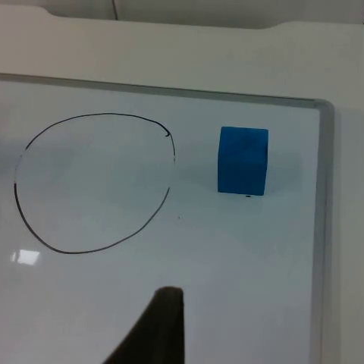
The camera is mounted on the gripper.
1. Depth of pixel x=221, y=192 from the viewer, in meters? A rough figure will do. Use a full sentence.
In camera coordinates, pixel x=221, y=192 has a depth of 0.48 m.
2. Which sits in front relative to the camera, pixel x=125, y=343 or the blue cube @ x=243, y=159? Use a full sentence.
Depth-wise, of pixel x=125, y=343 and the blue cube @ x=243, y=159, the nearer is pixel x=125, y=343.
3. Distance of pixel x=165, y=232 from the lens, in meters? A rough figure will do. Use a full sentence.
As far as I can tell, pixel x=165, y=232 is 0.45 m from the camera.
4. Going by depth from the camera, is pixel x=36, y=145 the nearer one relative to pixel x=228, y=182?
no
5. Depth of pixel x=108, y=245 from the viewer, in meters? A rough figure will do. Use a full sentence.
Seen from the camera, pixel x=108, y=245 lies at a depth of 0.45 m.
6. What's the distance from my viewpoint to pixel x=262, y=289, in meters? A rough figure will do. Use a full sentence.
Pixel x=262, y=289 lies at roughly 0.40 m from the camera.
